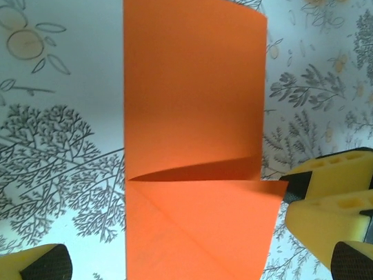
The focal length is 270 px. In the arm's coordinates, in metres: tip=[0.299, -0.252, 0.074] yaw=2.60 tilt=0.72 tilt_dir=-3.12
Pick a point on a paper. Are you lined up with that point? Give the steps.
Paper: pixel (193, 129)
Where the gripper would land, going straight down: (133, 215)
Error right in the picture ≈ 0.039 m
Error up in the picture ≈ 0.044 m
Picture right, in the arm's axes = (cos(yaw), sin(yaw)) = (cos(2.60), sin(2.60)) = (-0.857, 0.516)
Picture up, in the arm's axes = (-sin(yaw), cos(yaw)) = (-0.516, -0.857)
Move = error right × picture right + error up × picture up = 0.039 × (-0.857, 0.516) + 0.044 × (-0.516, -0.857) = (-0.056, -0.018) m
Goal = tip + move = (0.299, -0.252) + (-0.056, -0.018) = (0.243, -0.270) m
Length of the move = √((-0.056)² + (-0.018)²) = 0.059 m
Lined up (within 0.02 m)? 0.059 ≥ 0.02, so no
